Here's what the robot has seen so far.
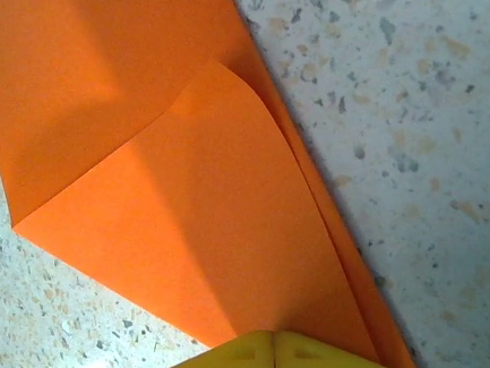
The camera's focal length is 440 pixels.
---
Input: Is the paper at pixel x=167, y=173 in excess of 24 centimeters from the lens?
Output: no
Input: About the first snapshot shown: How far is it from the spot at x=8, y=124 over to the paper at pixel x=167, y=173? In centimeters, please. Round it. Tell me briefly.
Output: Looks like 8 centimeters.
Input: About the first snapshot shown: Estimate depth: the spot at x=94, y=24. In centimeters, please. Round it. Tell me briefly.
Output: It's roughly 12 centimeters from the lens.
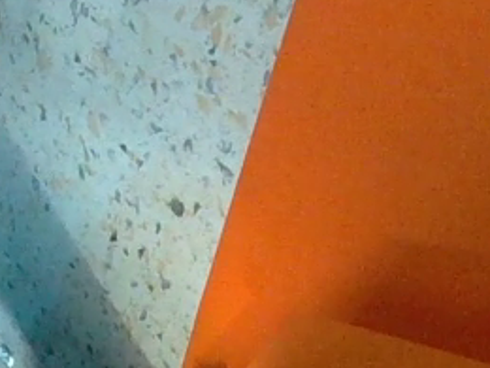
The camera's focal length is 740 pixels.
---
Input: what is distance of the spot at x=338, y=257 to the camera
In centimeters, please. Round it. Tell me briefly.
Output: 10 centimeters from the camera.
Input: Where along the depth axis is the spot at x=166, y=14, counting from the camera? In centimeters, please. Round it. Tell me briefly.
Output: 12 centimeters from the camera.
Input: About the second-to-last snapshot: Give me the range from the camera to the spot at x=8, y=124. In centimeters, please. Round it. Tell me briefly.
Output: 15 centimeters, roughly.
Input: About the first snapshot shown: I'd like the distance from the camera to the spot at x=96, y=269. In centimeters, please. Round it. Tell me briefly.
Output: 13 centimeters.
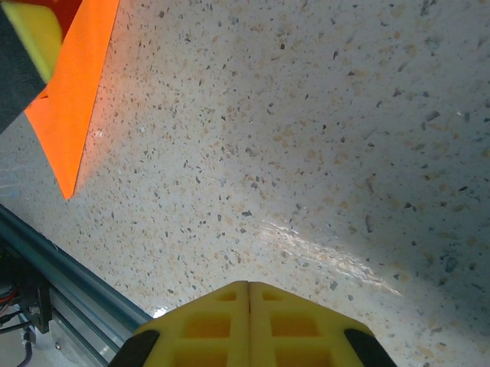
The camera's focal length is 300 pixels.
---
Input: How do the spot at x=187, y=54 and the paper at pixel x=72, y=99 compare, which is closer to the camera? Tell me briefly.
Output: Looks like the spot at x=187, y=54.
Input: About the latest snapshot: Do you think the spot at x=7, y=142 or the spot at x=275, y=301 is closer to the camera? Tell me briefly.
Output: Pretty sure it's the spot at x=275, y=301.
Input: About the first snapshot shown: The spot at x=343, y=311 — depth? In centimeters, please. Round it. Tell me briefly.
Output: Approximately 8 centimeters.
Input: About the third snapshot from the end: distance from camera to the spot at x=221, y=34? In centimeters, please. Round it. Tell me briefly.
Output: 9 centimeters from the camera.
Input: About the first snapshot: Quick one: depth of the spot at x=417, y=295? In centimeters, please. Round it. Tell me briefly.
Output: It's roughly 7 centimeters from the lens.
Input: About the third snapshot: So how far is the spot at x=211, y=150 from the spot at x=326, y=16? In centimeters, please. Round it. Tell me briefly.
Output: Somewhere around 7 centimeters.
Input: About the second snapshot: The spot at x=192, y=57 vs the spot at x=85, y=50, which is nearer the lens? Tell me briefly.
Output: The spot at x=192, y=57, it seems.
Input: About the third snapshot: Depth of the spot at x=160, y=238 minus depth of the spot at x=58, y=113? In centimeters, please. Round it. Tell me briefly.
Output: Something like -5 centimeters.
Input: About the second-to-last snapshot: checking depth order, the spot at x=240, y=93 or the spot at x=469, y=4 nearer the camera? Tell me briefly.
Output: It looks like the spot at x=469, y=4 is nearer.
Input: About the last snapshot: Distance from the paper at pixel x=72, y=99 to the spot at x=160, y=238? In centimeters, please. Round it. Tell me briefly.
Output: Roughly 12 centimeters in a straight line.
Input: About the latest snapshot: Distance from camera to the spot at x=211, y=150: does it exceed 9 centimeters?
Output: yes
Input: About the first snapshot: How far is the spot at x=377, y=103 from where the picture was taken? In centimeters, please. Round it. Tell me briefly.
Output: About 8 centimeters from the camera.
